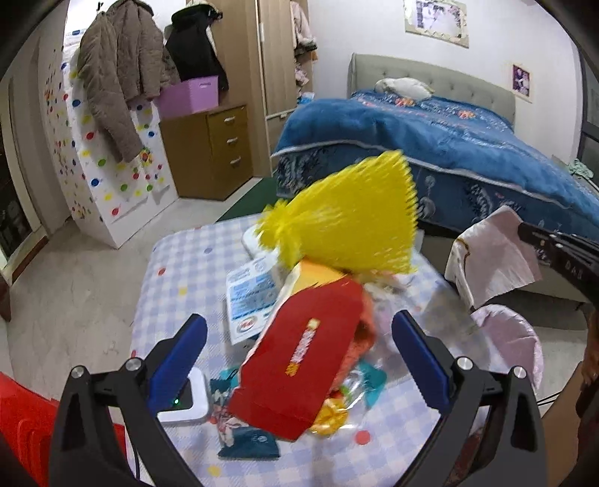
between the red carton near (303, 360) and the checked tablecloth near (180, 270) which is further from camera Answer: The checked tablecloth.
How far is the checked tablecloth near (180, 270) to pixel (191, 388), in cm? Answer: 20.6 cm.
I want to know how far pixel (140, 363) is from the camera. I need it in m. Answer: 0.060 m.
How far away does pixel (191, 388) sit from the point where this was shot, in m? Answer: 0.180 m.
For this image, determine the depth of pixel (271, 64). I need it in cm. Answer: 119.9 cm.
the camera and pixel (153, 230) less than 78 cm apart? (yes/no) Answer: No.
